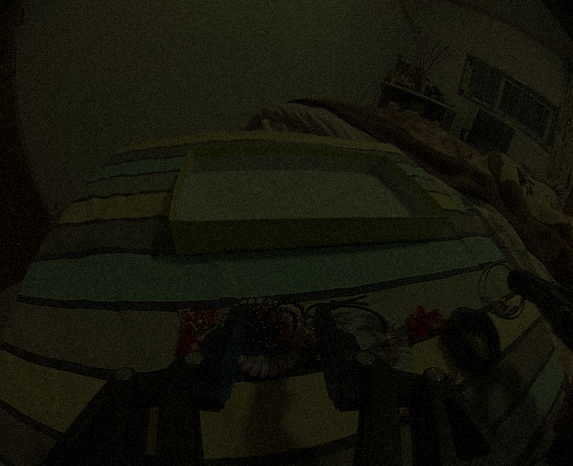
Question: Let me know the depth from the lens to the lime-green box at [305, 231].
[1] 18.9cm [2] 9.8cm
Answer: 1

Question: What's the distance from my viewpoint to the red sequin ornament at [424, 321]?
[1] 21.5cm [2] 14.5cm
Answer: 2

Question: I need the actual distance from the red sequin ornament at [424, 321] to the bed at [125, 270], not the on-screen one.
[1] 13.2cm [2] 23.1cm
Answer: 2

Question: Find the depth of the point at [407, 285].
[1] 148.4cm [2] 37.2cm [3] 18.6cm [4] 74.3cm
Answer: 3

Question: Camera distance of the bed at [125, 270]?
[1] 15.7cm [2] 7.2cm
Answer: 1

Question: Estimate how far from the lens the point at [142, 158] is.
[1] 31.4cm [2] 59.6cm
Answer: 1

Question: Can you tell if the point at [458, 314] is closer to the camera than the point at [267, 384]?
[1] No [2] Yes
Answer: 1

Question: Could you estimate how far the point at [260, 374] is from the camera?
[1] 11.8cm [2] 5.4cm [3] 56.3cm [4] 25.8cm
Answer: 1

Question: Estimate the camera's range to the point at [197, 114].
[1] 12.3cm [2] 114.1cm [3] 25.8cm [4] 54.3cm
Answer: 2

